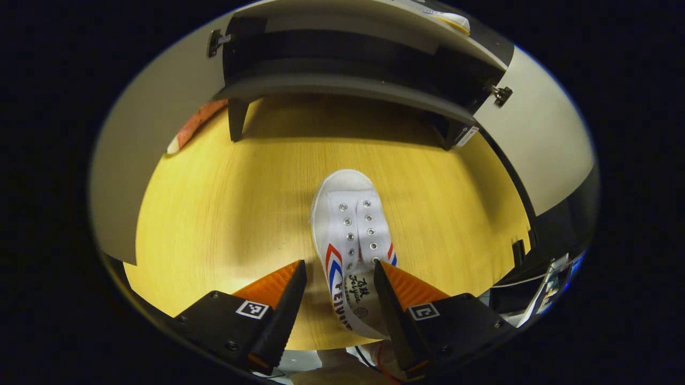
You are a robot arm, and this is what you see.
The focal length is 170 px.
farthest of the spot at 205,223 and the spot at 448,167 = spot at 448,167
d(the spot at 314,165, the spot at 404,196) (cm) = 15.0
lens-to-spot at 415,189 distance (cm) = 26.7
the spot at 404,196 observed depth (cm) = 25.6
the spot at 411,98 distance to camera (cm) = 20.6
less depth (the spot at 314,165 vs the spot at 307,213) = spot at 307,213
